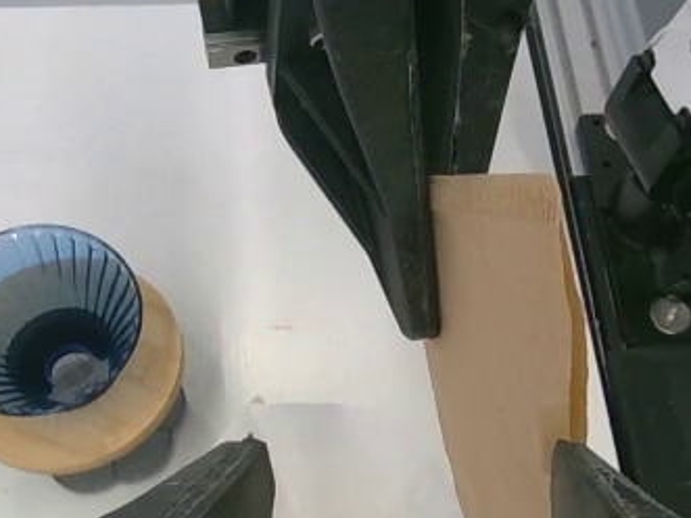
**Question:** Let me check the distance from pixel column 69, row 172 to pixel column 679, row 343.
(a) 38.1 inches
(b) 17.6 inches
**Answer:** (b)

**Question:** I'm wondering how far pixel column 259, row 220 is from pixel column 625, row 301.
(a) 5.2 inches
(b) 10.4 inches
**Answer:** (b)

**Question:** Please report the distance between the lens and pixel column 213, row 485.
(a) 2.2 inches
(b) 4.4 inches
**Answer:** (b)

**Question:** How long would a straight line from pixel column 176, row 249 to pixel column 426, row 61 be?
(a) 16.4 inches
(b) 3.4 inches
(c) 9.7 inches
(d) 5.8 inches
**Answer:** (a)

**Question:** Is pixel column 426, row 61 more distant from the camera than 3 inches?
(a) No
(b) Yes
**Answer:** (b)

**Question:** camera to pixel column 259, row 220 distance pls
(a) 38.9 inches
(b) 23.5 inches
**Answer:** (b)

**Question:** Work out how far pixel column 176, row 249 is from the camera's viewpoint.
(a) 38.5 inches
(b) 23.0 inches
**Answer:** (b)

**Question:** What depth does the camera see pixel column 625, row 301 at?
(a) 21.9 inches
(b) 10.5 inches
**Answer:** (a)

